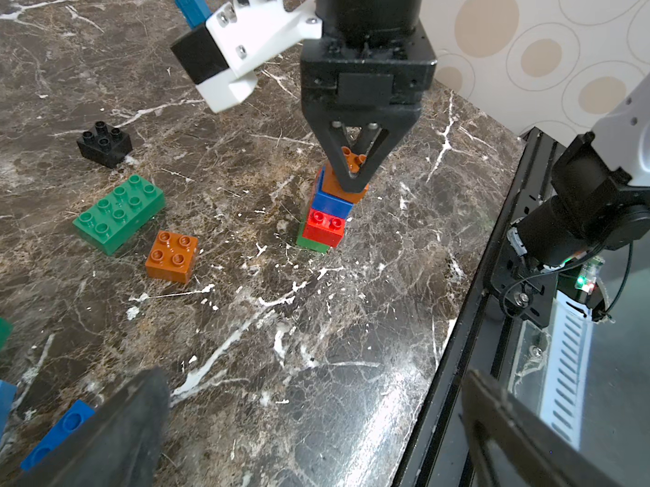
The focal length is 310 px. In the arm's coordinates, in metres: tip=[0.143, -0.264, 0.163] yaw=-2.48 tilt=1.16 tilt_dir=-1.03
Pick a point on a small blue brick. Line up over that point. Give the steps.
Small blue brick: pixel (57, 431)
Going straight down, the gripper lands at: (251, 435)
Gap right in the image: about -0.106 m
Gap up in the image: about -0.003 m
Image right, in the arm's axes = (cos(yaw), sin(yaw)) = (cos(-2.48), sin(-2.48)) = (-0.789, -0.614)
Image up, in the arm's axes = (-sin(yaw), cos(yaw)) = (0.614, -0.789)
Move = gap right * image right + gap up * image up = -0.106 * (-0.789, -0.614) + (-0.003) * (0.614, -0.789) = (0.082, 0.067) m
New position = tip + move = (0.143, -0.264) + (0.082, 0.067) = (0.225, -0.197) m
Distance to move = sqrt(0.082^2 + 0.067^2) = 0.106 m
Lined up to begin with (within 0.02 m)? 0.106 >= 0.02, so no
